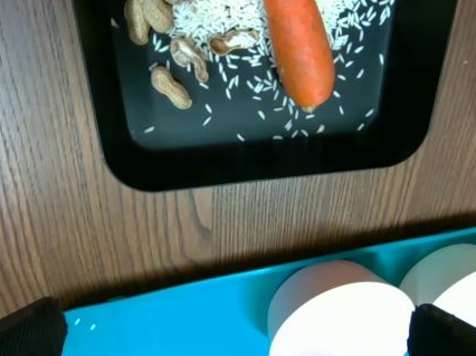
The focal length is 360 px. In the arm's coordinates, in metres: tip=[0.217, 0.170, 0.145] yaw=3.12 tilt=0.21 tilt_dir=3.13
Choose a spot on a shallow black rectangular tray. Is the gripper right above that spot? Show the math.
Shallow black rectangular tray: at (196, 155)
Where the gripper would land: (186, 140)
Error right in the image ≈ 0.005 m
Error up in the image ≈ -0.010 m
Image right, in the arm's axes = (cos(yaw), sin(yaw)) = (cos(3.12), sin(3.12)) = (-1.000, 0.022)
Image up, in the arm's axes = (-sin(yaw), cos(yaw)) = (-0.022, -1.000)
Move = error right · image right + error up · image up = 0.005 · (-1.000, 0.022) + (-0.010) · (-0.022, -1.000) = (-0.005, 0.010) m
Target = tip + move = (0.217, 0.170) + (-0.005, 0.010) = (0.212, 0.180) m
Length of the move = √((-0.005)² + 0.010²) = 0.011 m
Lined up (within 0.02 m)? 0.011 < 0.02, so yes
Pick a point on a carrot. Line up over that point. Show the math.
Carrot: at (300, 39)
Where the gripper would land: (186, 140)
Error right in the image ≈ 0.059 m
Error up in the image ≈ 0.060 m
Image right, in the arm's axes = (cos(yaw), sin(yaw)) = (cos(3.12), sin(3.12)) = (-1.000, 0.022)
Image up, in the arm's axes = (-sin(yaw), cos(yaw)) = (-0.022, -1.000)
Move = error right · image right + error up · image up = 0.059 · (-1.000, 0.022) + 0.060 · (-0.022, -1.000) = (-0.060, -0.059) m
Target = tip + move = (0.217, 0.170) + (-0.060, -0.059) = (0.157, 0.111) m
Length of the move = √((-0.060)² + (-0.059)²) = 0.084 m
Lined up already (within 0.02 m)? 0.084 ≥ 0.02, so no
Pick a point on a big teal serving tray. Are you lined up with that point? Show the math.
Big teal serving tray: at (175, 337)
Where the gripper would land: (186, 140)
Error right in the image ≈ -0.017 m
Error up in the image ≈ -0.170 m
Image right, in the arm's axes = (cos(yaw), sin(yaw)) = (cos(3.12), sin(3.12)) = (-1.000, 0.022)
Image up, in the arm's axes = (-sin(yaw), cos(yaw)) = (-0.022, -1.000)
Move = error right · image right + error up · image up = -0.017 · (-1.000, 0.022) + (-0.170) · (-0.022, -1.000) = (0.021, 0.170) m
Target = tip + move = (0.217, 0.170) + (0.021, 0.170) = (0.238, 0.340) m
Length of the move = √(0.021² + 0.170²) = 0.171 m
Lined up (within 0.02 m)? 0.171 ≥ 0.02, so no
